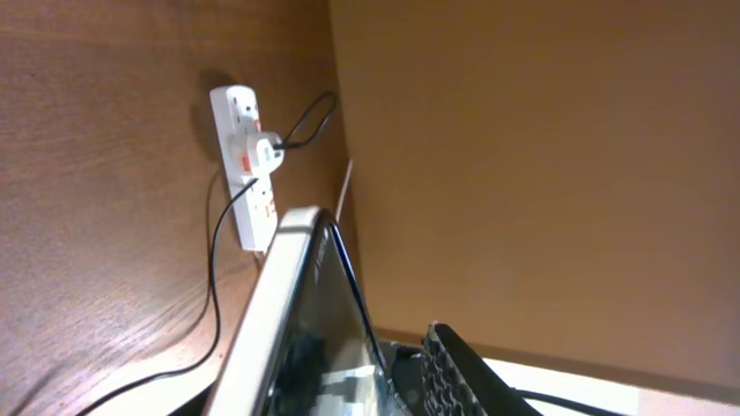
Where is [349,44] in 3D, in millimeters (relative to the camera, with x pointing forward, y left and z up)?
(774, 43, 339)

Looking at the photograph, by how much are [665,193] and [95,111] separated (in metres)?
0.849

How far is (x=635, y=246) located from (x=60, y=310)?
860mm

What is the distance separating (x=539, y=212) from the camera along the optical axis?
0.749m

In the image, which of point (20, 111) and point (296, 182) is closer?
point (20, 111)

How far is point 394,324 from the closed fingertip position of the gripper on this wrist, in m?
0.899

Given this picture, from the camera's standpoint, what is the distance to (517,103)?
704mm

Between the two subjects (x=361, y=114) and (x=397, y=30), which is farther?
(x=361, y=114)

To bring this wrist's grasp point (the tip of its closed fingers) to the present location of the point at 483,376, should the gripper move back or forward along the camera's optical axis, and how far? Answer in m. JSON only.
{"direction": "back", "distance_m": 0.029}

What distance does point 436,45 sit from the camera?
719 mm

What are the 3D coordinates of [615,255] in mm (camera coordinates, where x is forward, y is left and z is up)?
(730, -480, -93)

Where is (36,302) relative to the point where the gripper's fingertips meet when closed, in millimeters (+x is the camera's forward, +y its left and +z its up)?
(172, 240, -34)

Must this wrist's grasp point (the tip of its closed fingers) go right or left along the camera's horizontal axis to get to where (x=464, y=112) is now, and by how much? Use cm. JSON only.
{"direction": "right", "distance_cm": 18.5}

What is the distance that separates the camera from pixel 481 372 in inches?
2.66

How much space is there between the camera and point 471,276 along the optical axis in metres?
0.840

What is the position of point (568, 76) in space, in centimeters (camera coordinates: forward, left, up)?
(66.6, -35.3, 23.6)

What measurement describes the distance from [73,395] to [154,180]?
18.9cm

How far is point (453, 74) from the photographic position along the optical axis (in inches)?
28.48

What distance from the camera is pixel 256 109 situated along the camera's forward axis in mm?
480

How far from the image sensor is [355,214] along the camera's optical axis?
0.885 meters

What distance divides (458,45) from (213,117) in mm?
484

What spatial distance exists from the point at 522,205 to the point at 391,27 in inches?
17.31

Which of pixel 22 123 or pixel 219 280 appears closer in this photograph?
pixel 22 123

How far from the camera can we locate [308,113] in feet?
2.168

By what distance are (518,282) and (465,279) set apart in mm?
112

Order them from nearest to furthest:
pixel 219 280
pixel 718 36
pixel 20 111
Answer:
pixel 20 111
pixel 219 280
pixel 718 36

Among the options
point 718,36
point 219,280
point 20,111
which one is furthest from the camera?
point 718,36
